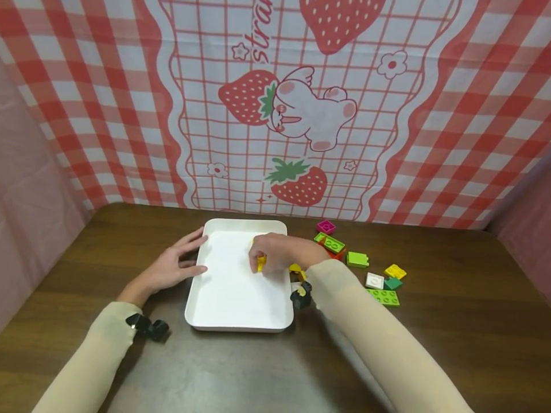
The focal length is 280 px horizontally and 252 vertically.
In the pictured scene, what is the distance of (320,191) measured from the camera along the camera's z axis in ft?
2.186

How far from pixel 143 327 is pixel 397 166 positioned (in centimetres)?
59.3

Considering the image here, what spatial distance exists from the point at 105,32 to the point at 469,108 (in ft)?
2.037

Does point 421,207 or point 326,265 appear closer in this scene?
point 326,265

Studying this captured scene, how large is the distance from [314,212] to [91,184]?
0.554 meters

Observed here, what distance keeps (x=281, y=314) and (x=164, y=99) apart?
0.482 m

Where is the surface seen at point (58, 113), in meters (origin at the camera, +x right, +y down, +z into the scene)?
(-0.423, -0.201, 0.516)

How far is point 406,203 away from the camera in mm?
683

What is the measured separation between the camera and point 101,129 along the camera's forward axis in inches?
21.89

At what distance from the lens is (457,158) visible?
1.954 feet

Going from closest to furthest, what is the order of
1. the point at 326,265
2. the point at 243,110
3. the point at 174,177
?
the point at 326,265 < the point at 243,110 < the point at 174,177

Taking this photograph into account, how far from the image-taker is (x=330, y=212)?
2.344 ft

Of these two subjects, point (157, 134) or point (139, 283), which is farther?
point (157, 134)

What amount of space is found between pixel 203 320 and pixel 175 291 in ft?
0.321

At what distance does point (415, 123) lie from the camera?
54.2cm

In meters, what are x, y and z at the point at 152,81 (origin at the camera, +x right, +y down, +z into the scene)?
(-0.213, -0.240, 0.469)

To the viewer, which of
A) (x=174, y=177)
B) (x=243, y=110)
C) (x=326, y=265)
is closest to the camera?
(x=326, y=265)

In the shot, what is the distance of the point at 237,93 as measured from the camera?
0.484 meters

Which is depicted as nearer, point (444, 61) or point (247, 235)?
point (444, 61)

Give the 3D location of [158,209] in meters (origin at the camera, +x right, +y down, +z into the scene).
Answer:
(-0.312, 0.009, 0.721)

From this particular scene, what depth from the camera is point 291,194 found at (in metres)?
0.673

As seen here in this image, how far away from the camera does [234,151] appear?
1.900 ft

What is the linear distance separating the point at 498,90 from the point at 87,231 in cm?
86.7
